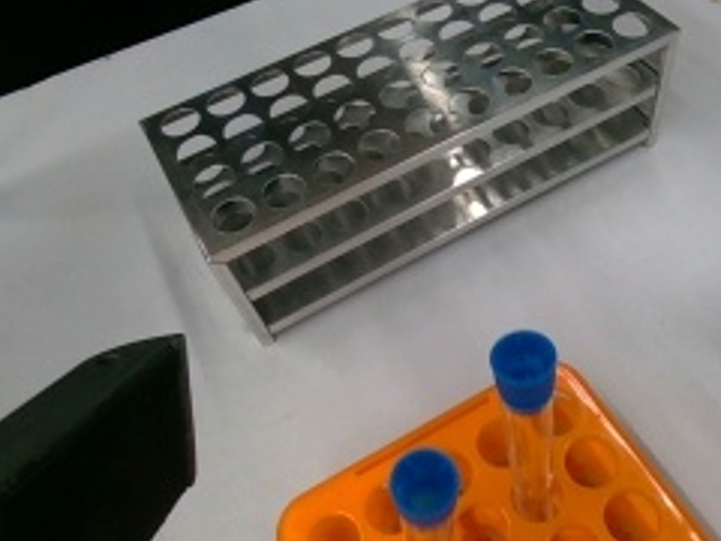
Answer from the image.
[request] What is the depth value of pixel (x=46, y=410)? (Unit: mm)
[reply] 75 millimeters
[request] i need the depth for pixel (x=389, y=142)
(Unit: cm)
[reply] 29.7 centimeters
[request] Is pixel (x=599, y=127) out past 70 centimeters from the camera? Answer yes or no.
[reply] No
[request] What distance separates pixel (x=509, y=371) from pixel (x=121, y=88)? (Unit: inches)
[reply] 15.9 inches
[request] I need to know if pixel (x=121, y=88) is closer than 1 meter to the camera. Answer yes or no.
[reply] Yes
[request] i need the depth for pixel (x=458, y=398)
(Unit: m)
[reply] 0.293 meters
